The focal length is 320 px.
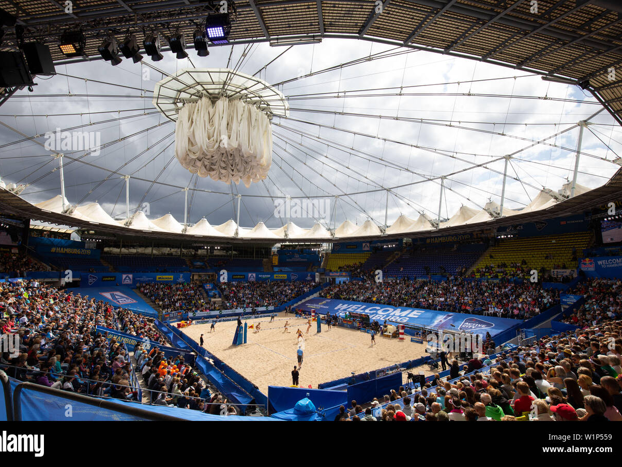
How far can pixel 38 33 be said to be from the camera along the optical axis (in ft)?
30.6

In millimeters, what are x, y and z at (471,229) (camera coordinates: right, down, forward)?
(18260, -488, 36709)

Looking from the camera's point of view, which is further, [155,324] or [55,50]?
[155,324]

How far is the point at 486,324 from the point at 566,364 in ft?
73.2

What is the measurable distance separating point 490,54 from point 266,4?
776cm

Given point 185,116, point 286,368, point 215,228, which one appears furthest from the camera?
point 215,228

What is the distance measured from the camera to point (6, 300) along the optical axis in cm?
1782

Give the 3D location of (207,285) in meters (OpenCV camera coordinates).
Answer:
(-15.74, 7.91, 47.81)

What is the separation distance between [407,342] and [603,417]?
25.0m

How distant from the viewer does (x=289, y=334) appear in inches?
1202

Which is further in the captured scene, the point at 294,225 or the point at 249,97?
the point at 294,225

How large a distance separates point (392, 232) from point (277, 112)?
28809 mm

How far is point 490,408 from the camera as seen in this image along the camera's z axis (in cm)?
666

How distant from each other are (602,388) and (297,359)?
1928 centimetres

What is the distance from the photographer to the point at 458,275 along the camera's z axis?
3929 cm

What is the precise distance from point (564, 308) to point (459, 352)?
11199 millimetres

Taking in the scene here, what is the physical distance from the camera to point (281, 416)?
1061 centimetres

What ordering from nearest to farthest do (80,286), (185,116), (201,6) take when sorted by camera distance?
(201,6), (185,116), (80,286)

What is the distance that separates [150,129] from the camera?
20.9 metres

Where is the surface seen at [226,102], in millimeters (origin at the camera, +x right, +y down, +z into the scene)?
(-3961, -6100, 14689)

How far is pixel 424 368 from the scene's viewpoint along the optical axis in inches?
797
